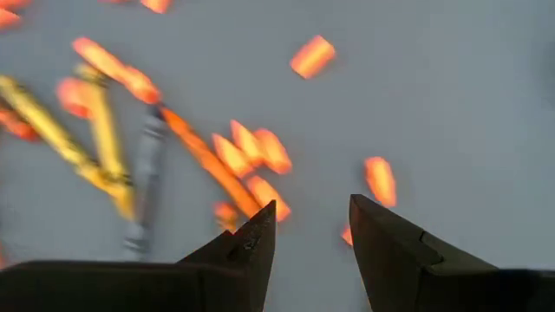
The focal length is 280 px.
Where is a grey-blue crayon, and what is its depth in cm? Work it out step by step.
Position in the image: (154, 128)
Endpoints: (133, 181), (157, 185)
Apparent size = sqrt((157 - 133)^2 + (185 - 181)^2) = 24 px
Real size ≈ 1.3 cm
Depth = focal length * real size / apparent size = 280 * 1.3 / 24 = 15.2 cm
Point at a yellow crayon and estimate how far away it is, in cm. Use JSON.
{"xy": [93, 90], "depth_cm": 15.9}
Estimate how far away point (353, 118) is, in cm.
17.6
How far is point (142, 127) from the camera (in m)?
0.164
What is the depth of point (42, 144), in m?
0.157
